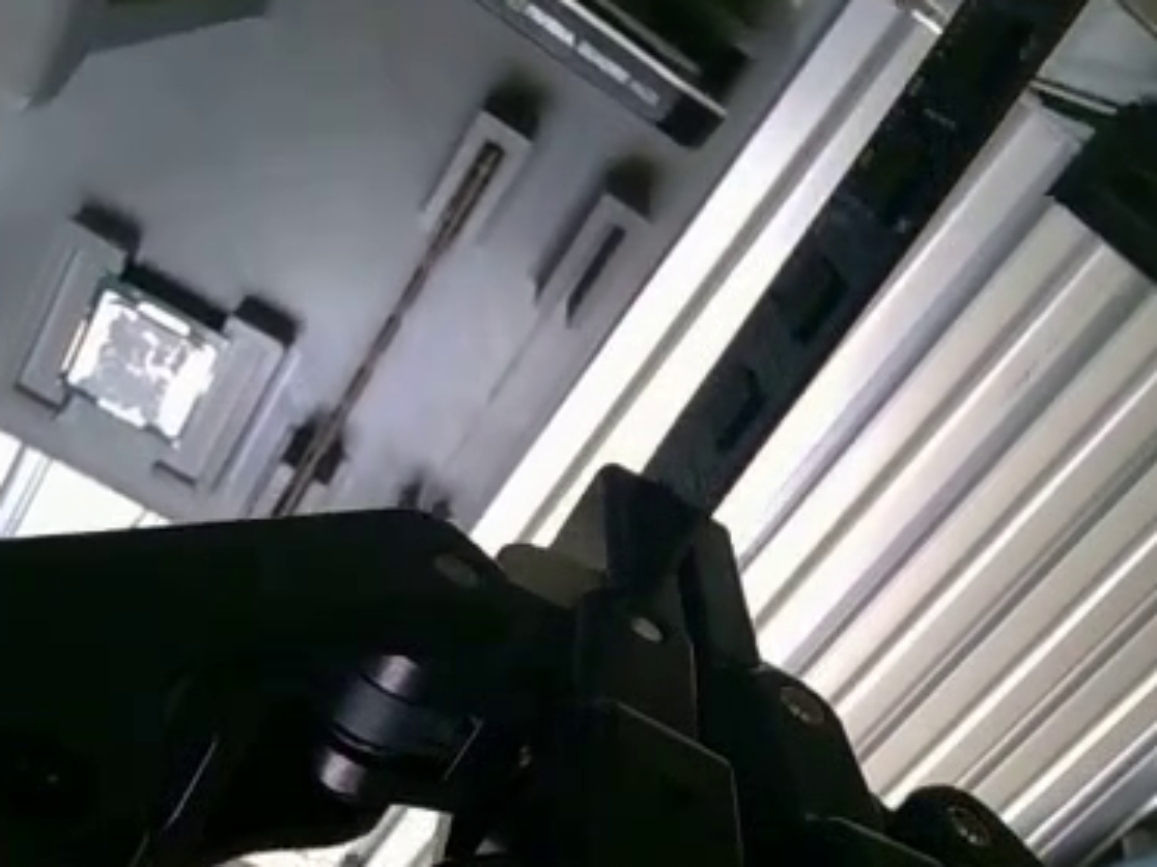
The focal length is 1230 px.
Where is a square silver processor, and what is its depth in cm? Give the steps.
Position in the image: (141, 362)
Edges: (79, 330), (204, 393)
Apparent size = sqrt((204 - 79)**2 + (393 - 330)**2) = 140 px
True size ~ 3.6 cm
Distance from the camera = focal length * true size / apparent size = 1230 * 3.6 / 140 = 31.6 cm
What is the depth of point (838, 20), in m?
0.309
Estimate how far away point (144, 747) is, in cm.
7.6
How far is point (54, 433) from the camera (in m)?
0.352
